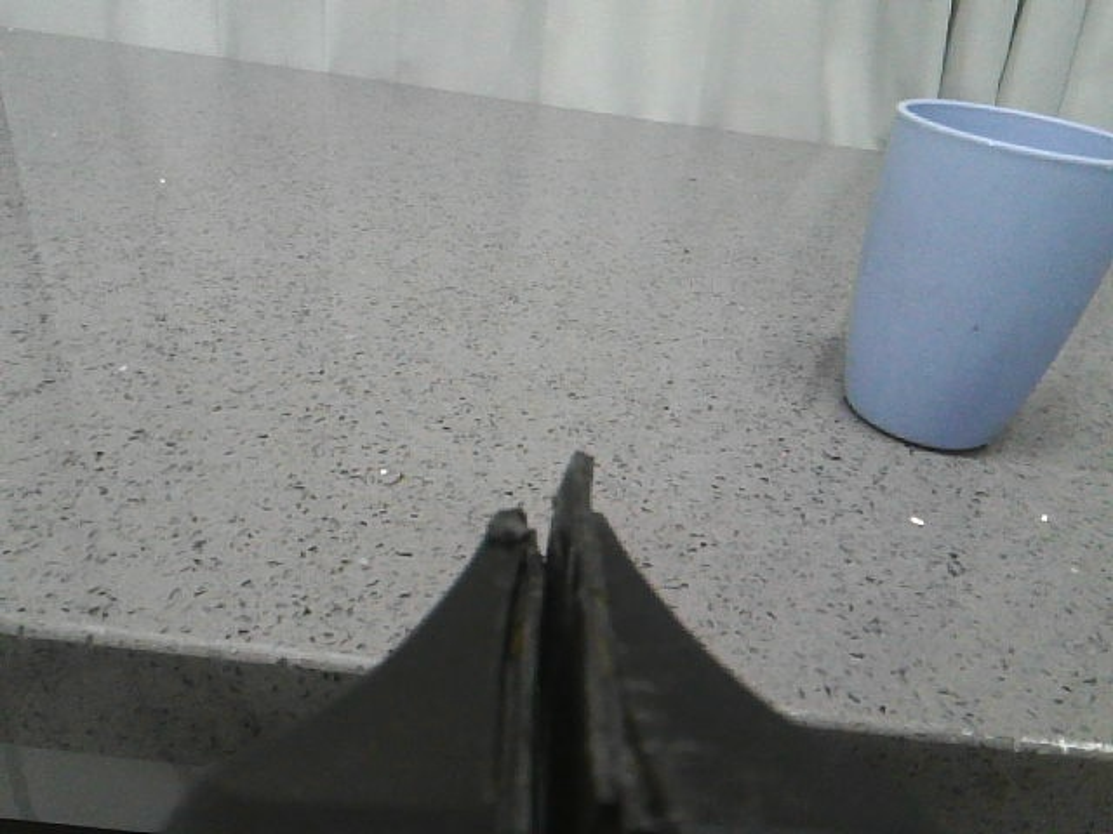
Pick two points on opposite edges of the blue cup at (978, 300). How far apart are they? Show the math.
True span ≈ 12.1 cm
Opposite edges: (948, 449), (1016, 112)
Apparent span = sqrt((1016 - 948)^2 + (449 - 112)^2) = 344 px
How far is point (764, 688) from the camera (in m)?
0.19
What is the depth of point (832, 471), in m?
0.28
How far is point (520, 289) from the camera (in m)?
0.38
